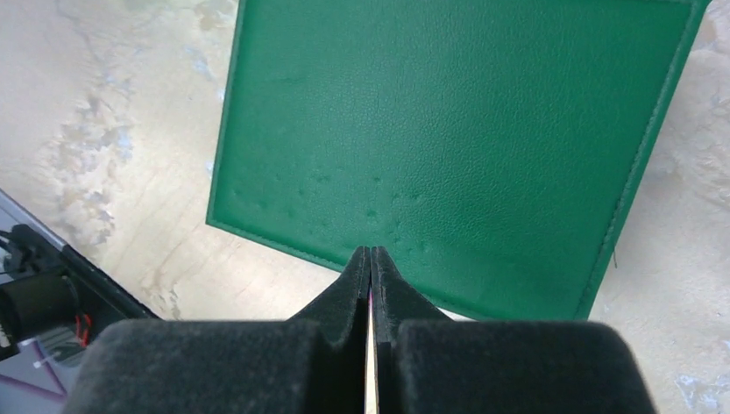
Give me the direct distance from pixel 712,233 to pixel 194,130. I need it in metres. About 0.41 metres
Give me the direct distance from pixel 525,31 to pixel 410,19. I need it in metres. About 0.06 metres
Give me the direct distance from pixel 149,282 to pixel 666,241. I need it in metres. About 0.46 metres
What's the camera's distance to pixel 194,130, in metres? About 0.35 metres
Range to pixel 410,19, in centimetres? About 19 centimetres
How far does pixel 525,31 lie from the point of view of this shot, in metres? About 0.17 metres
